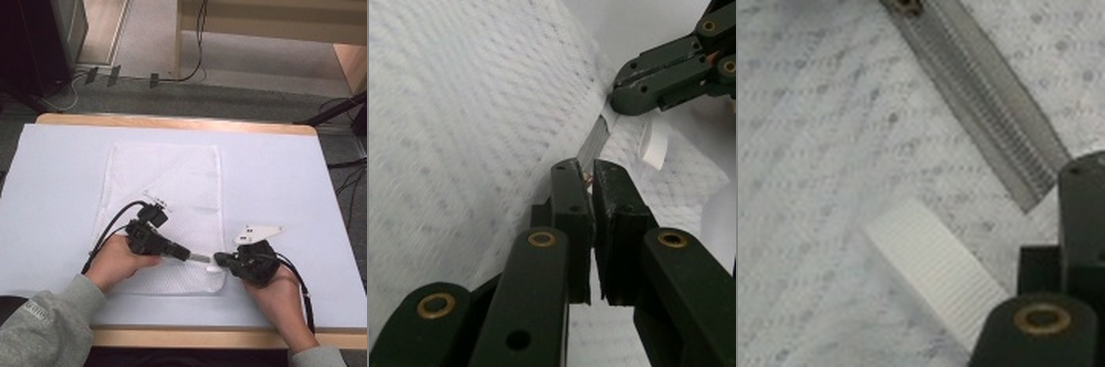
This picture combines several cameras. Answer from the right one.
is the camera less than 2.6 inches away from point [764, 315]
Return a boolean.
False
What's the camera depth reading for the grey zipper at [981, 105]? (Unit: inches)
5.1 inches
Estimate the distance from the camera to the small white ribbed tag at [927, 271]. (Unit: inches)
3.9 inches
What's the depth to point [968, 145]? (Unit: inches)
5.0 inches
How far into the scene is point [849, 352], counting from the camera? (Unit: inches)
4.0 inches
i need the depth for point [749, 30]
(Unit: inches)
6.1 inches
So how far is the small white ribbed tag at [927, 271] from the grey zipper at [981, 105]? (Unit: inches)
1.6 inches
